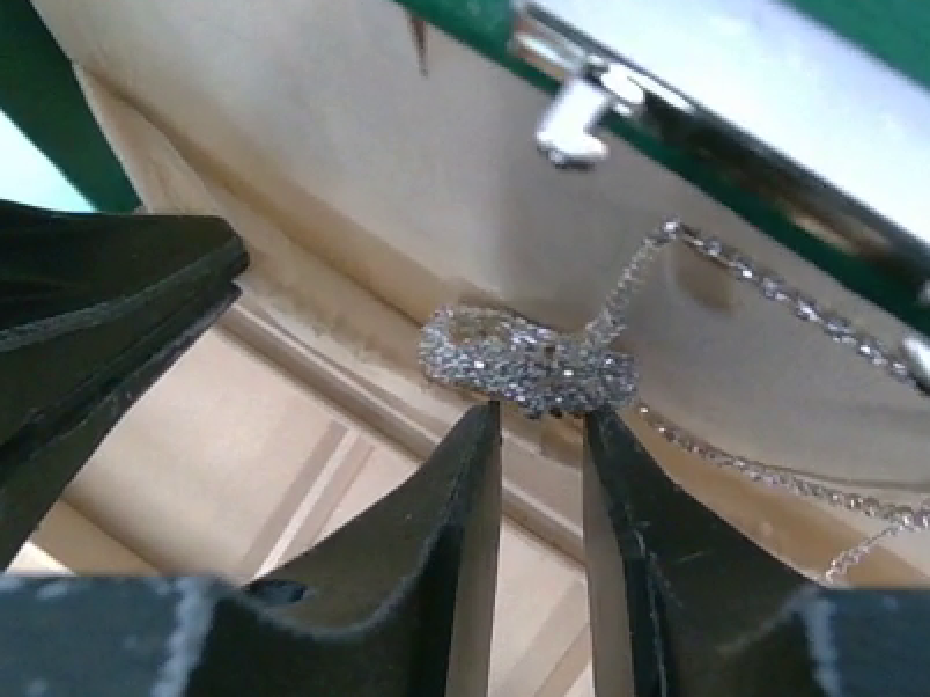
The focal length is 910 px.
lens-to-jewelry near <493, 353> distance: 15 centimeters
